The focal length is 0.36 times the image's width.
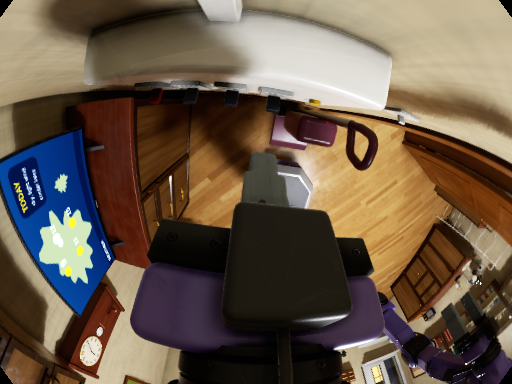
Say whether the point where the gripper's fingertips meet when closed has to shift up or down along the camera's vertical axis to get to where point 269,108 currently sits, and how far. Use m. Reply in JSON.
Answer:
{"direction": "up", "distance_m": 0.078}

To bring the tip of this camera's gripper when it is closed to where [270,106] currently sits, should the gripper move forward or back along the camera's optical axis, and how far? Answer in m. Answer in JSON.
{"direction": "forward", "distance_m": 0.051}

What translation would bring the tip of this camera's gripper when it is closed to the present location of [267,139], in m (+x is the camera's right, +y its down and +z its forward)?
(0.088, -0.401, 1.304)

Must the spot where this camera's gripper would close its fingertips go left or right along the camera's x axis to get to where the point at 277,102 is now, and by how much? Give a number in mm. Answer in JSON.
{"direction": "right", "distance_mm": 21}

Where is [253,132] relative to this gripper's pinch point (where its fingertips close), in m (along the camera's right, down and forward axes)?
(-0.025, -0.452, 1.277)

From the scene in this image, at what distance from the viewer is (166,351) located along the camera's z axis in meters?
1.861

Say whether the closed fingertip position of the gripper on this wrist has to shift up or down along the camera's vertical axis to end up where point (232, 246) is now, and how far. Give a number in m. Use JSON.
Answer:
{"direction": "down", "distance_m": 0.035}

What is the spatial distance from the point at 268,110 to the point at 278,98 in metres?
0.021

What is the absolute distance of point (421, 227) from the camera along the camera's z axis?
1970 mm

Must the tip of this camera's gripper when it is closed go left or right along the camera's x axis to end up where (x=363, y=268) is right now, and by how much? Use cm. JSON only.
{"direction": "right", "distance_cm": 4.2}

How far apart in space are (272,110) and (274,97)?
0.061ft

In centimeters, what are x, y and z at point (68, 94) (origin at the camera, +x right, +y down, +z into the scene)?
(-89.3, -46.5, 47.2)

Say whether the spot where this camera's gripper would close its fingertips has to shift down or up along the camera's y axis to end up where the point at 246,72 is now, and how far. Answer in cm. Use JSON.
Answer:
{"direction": "up", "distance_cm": 6.8}

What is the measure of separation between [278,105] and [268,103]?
0.012 metres

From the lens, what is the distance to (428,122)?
299 millimetres

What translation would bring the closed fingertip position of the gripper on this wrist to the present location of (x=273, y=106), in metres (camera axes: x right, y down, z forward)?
(0.016, -0.082, 0.051)

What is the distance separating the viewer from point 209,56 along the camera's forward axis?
111 millimetres

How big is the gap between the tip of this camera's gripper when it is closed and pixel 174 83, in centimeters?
14.0

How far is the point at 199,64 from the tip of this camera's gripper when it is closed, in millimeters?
99

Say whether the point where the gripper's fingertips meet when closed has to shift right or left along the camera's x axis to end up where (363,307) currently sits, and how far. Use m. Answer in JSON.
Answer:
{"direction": "right", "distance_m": 0.035}
